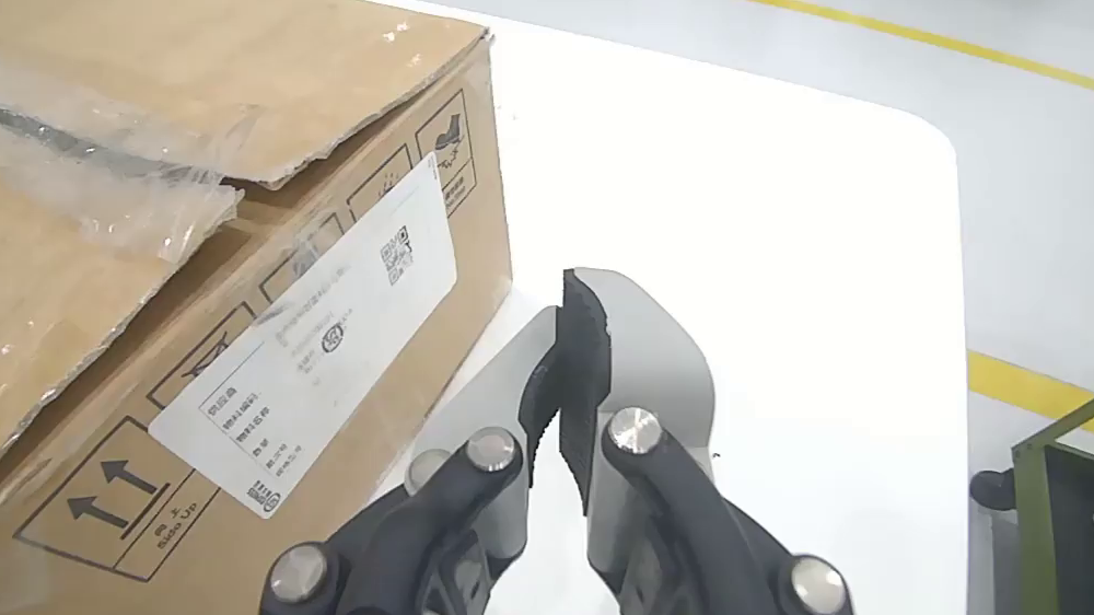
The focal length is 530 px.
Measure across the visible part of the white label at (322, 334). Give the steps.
True size ≈ 13.0 cm
Opposite edges: (206, 475), (441, 192)
Apparent size = √((441 - 206)² + (475 - 192)²) = 368 px
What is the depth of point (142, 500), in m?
0.14
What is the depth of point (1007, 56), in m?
1.78
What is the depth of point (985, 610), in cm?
76.4
